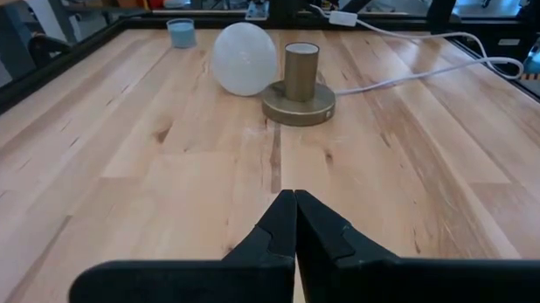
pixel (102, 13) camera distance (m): 2.377
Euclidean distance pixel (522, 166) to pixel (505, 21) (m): 0.572
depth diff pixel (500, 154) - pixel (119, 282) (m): 0.269
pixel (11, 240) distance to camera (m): 0.223
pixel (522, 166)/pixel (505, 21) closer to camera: pixel (522, 166)
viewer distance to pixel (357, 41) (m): 0.595
